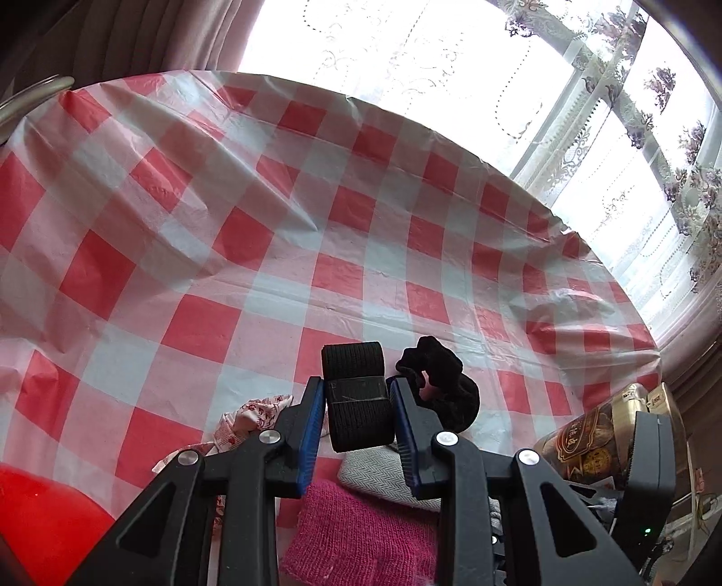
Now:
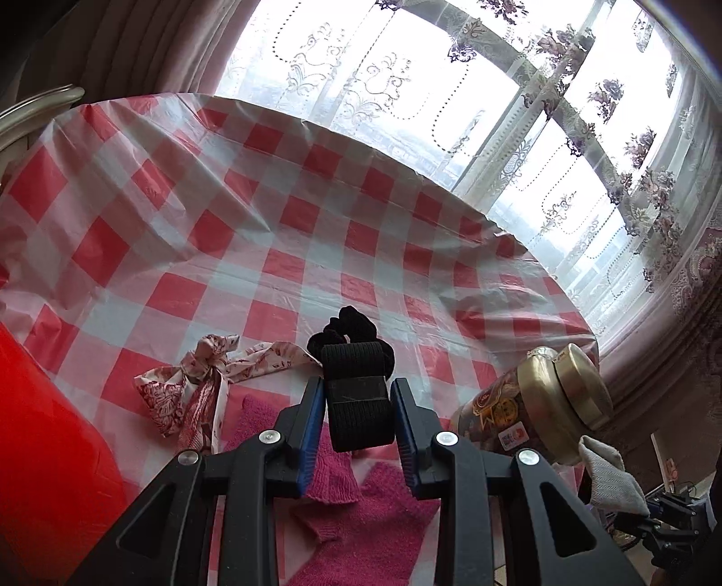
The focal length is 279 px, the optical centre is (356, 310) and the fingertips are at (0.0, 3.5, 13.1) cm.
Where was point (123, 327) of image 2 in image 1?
[134, 375]
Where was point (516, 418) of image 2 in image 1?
[607, 472]
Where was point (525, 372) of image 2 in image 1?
[620, 414]
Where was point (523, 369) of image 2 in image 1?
[618, 411]
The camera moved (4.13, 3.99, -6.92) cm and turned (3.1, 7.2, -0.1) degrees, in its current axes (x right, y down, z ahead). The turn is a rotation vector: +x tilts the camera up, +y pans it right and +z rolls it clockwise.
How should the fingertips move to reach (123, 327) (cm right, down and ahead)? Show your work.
Match in image 1: (134, 375)
Lens distortion: too large to triangulate
Depth by eye ≈ 19.7 cm
Right of the camera ≈ -22.2 cm
Down from the camera ≈ 1.6 cm
From the fingertips = (right, down, depth) - fingertips = (-22.2, 1.6, 19.7) - (0.0, 3.5, 13.1) = (-22.2, -1.9, 6.6) cm
Between the fingers? no
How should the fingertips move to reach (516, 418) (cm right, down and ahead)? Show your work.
Match in image 1: (607, 472)
Lens distortion: too large to triangulate
Depth by eye ≈ 21.1 cm
Right of the camera ≈ 14.7 cm
Down from the camera ≈ 9.9 cm
From the fingertips = (right, down, depth) - fingertips = (14.7, 9.9, 21.1) - (0.0, 3.5, 13.1) = (14.7, 6.4, 8.0) cm
Between the fingers? no
